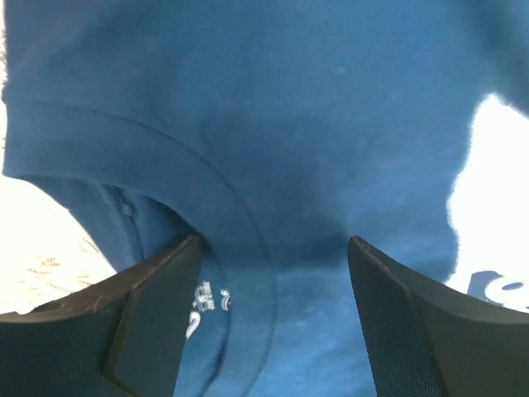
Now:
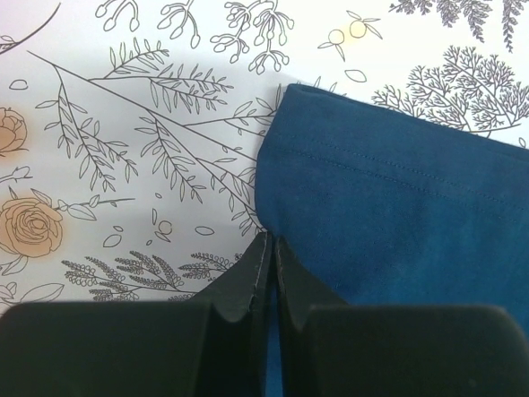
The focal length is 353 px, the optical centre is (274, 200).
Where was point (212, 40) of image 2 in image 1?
out of view
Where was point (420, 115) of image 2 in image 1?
out of view
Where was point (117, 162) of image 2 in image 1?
out of view
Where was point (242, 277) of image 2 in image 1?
on the gripper
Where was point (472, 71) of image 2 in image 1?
out of view
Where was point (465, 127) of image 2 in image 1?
out of view
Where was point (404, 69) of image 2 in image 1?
out of view
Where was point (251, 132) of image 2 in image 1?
out of view
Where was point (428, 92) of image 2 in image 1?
out of view
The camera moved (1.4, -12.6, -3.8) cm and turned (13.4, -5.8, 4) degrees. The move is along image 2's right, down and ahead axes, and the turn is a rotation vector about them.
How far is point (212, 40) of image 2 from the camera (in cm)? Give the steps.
In image 1: out of view, so can't triangulate
Depth by eye: about 13.6 cm
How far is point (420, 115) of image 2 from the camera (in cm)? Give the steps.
In image 1: out of view, so can't triangulate
Depth by eye: about 14.5 cm
